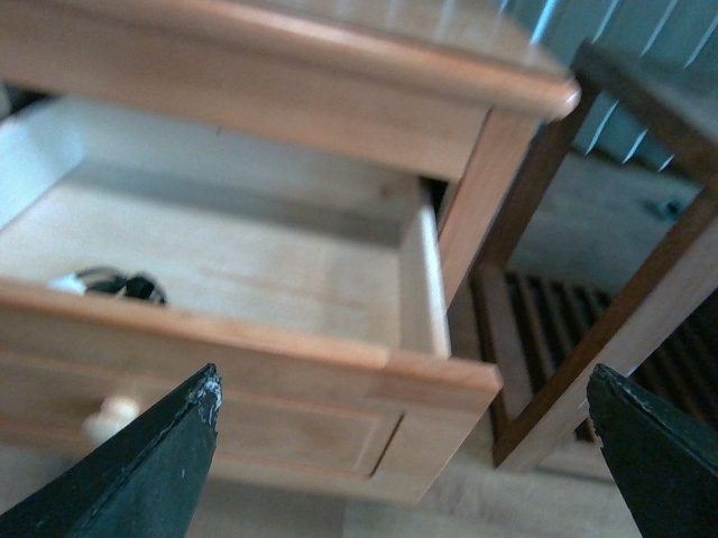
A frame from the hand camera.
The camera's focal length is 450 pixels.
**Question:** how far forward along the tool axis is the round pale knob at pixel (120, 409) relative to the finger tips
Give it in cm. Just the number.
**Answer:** 8.7

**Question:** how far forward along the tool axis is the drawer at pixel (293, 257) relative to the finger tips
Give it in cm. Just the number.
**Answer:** 28.5

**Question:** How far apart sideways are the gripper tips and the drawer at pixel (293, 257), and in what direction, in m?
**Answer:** 0.070 to the left

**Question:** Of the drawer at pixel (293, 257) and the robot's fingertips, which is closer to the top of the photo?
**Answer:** The drawer at pixel (293, 257)

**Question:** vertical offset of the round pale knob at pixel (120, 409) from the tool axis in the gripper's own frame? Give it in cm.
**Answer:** 10.5 down

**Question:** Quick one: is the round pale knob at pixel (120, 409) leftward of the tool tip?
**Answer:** Yes

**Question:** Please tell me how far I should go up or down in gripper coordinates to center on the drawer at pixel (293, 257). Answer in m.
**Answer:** 0.121 down

